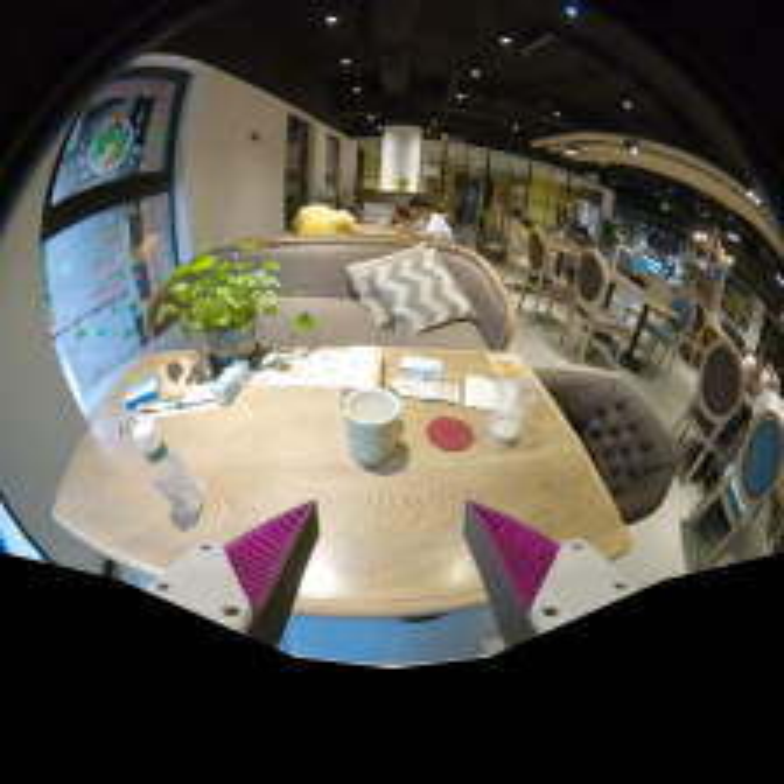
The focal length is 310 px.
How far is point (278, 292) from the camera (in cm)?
152.8
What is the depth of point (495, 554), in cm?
10.1
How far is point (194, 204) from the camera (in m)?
1.372
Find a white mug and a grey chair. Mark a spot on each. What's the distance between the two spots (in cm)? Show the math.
White mug: pixel (372, 428), depth ≈ 43.5 cm
Grey chair: pixel (628, 439), depth ≈ 73.1 cm
Gap in the image plane ≈ 76.9 cm
Depth gap = 73.1 - 43.5 = 29.6 cm
Total distance = √(gap in the image plane² + depth gap²) = √(76.9² + 29.6²) = 82.4 cm
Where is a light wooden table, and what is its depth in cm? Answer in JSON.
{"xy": [334, 509], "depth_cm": 41.9}
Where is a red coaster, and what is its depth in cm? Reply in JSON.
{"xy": [449, 435], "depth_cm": 55.6}
